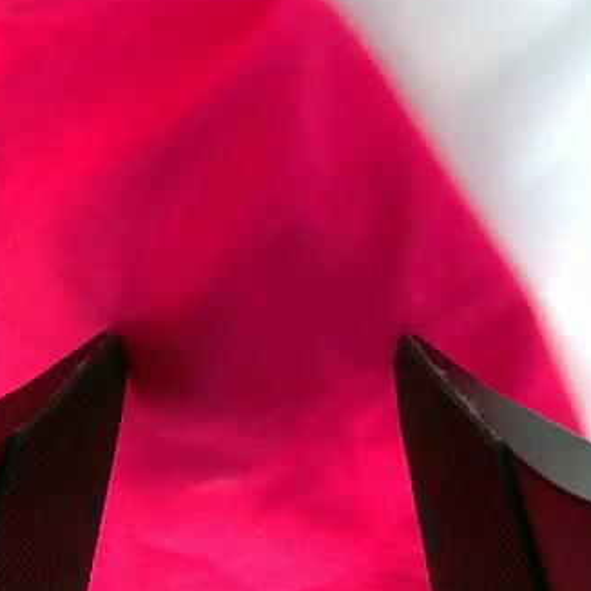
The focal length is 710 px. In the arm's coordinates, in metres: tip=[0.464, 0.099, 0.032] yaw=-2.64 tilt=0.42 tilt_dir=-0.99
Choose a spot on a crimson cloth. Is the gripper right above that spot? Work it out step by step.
Crimson cloth: at (6, 118)
Where the gripper would land: (255, 348)
Gap right in the image ≈ -0.047 m
Gap up in the image ≈ 0.047 m
Image right, in the arm's axes = (cos(yaw), sin(yaw)) = (cos(-2.64), sin(-2.64)) = (-0.877, -0.481)
Image up, in the arm's axes = (-sin(yaw), cos(yaw)) = (0.481, -0.877)
Move = gap right · image right + gap up · image up = -0.047 · (-0.877, -0.481) + 0.047 · (0.481, -0.877) = (0.064, -0.019) m
Target = tip + move = (0.464, 0.099) + (0.064, -0.019) = (0.528, 0.080) m
Length of the move = √(0.064² + (-0.019)²) = 0.067 m
Lined up (within 0.02 m)? 0.067 ≥ 0.02, so no
